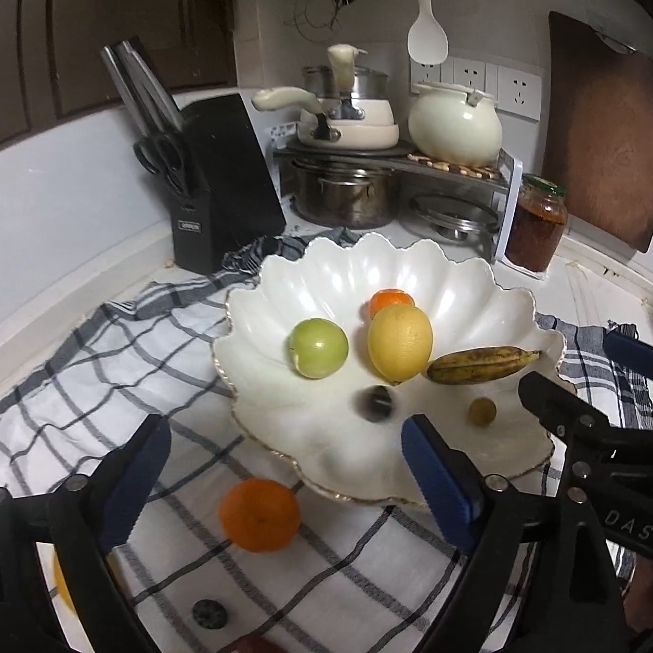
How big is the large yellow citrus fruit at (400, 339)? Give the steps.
Real size ≈ 6.2 cm
Endpoints: (400, 303), (400, 381)
Size in the image = 381 - 303 = 78 px
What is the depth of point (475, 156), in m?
0.366
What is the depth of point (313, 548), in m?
0.168
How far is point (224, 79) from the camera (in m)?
0.466
